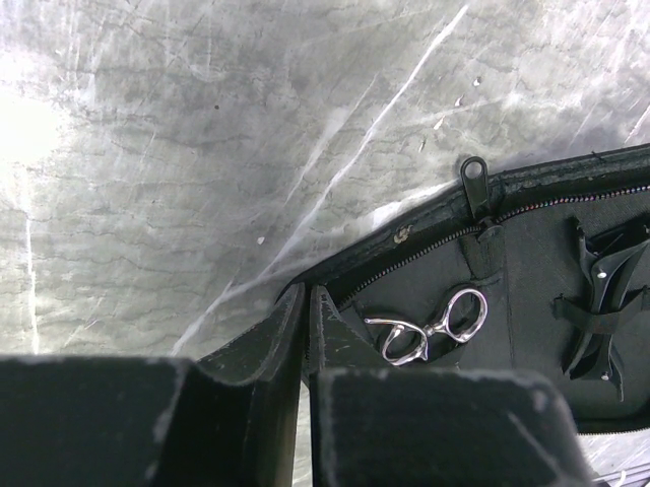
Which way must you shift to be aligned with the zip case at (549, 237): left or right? right
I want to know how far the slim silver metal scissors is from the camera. about 7.1 in
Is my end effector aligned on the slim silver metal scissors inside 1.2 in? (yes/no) no
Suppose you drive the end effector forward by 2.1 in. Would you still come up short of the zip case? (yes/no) no
